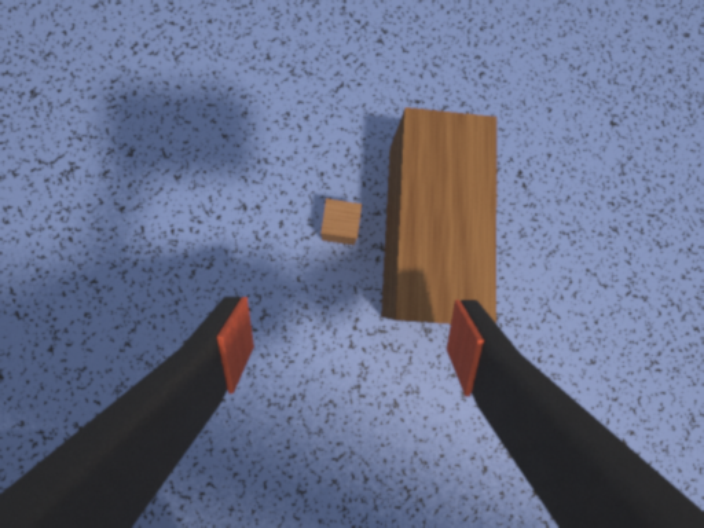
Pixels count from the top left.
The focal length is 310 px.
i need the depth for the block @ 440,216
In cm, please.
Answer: About 14.4 centimeters
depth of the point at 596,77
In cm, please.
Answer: About 20.6 centimeters
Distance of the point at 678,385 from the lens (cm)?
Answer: About 18.2 centimeters
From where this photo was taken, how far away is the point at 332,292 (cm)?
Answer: About 17.6 centimeters
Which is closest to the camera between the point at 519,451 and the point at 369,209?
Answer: The point at 519,451
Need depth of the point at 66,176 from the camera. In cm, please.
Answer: About 17.4 centimeters
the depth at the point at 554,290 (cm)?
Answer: About 18.5 centimeters
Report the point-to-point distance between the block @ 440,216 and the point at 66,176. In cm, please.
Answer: About 20.4 centimeters
